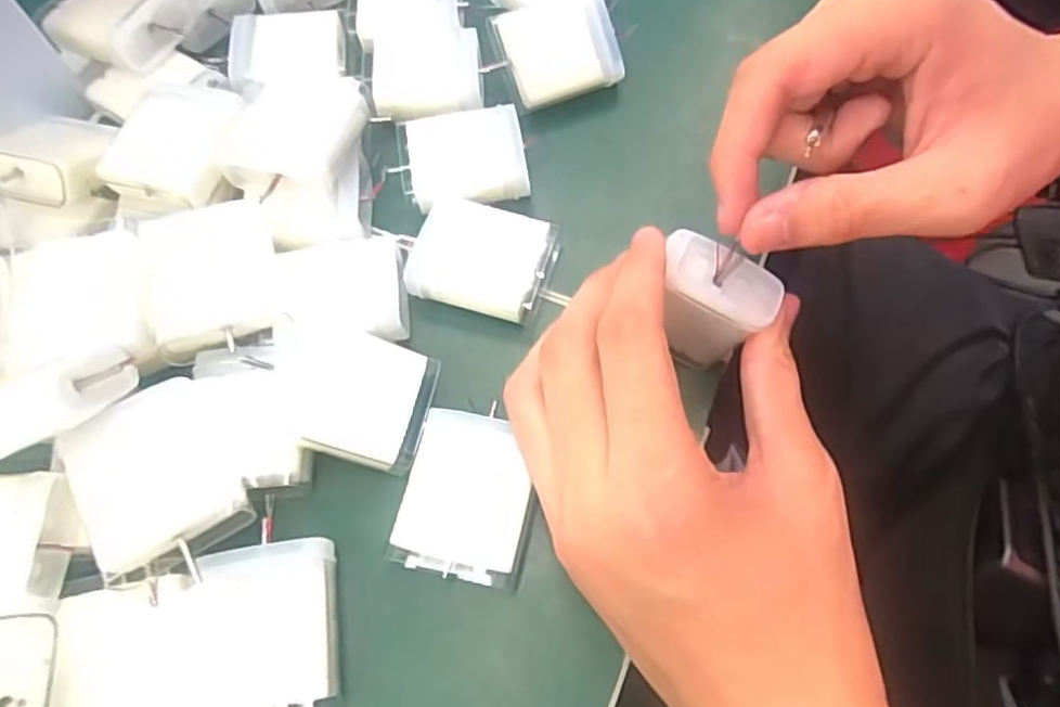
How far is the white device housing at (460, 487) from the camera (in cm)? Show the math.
Edge pixels: (485, 416), (447, 578)
True span ≈ 5.5 cm
Apparent span = √((485 − 447)² + (578 − 416)²) = 166 px
Focal length ≈ 740 px
Distance from the camera = focal length × true span ÷ apparent span = 740 × 5.5 ÷ 166 = 24.5 cm
